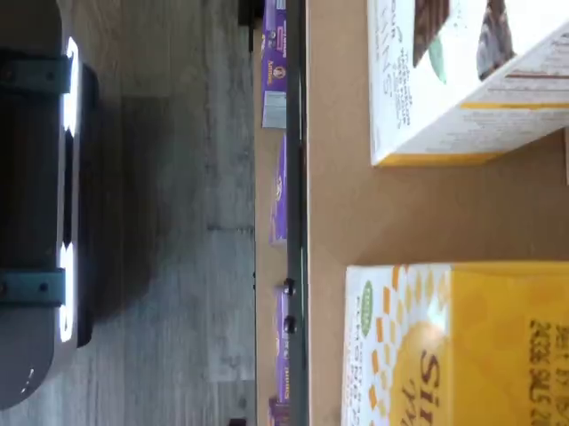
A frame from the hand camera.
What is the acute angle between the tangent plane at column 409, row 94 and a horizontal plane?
approx. 90°
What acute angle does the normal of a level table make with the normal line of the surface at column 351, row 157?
approx. 0°
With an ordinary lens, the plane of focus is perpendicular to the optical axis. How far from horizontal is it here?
approx. 7°
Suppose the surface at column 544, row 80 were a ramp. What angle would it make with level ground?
approx. 89°
